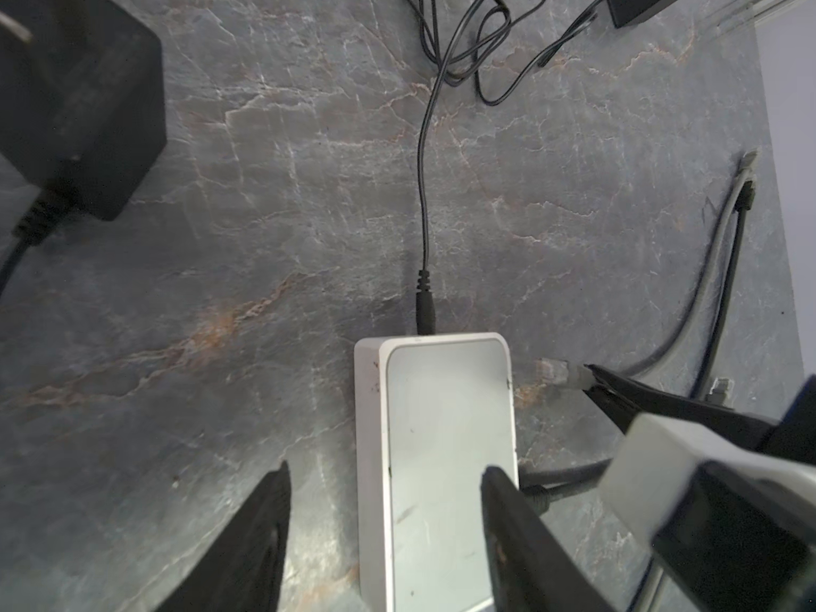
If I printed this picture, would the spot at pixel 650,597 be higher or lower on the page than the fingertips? In the picture, the spot at pixel 650,597 appears lower than the fingertips.
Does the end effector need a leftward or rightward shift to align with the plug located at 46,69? Hmm, left.
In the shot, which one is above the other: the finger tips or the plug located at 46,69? In the shot, the plug located at 46,69 is above the finger tips.
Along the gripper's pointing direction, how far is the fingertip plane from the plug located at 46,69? Estimated 2cm.
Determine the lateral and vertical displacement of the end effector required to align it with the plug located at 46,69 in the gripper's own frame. It's 6cm to the left and 9cm up in the gripper's frame.
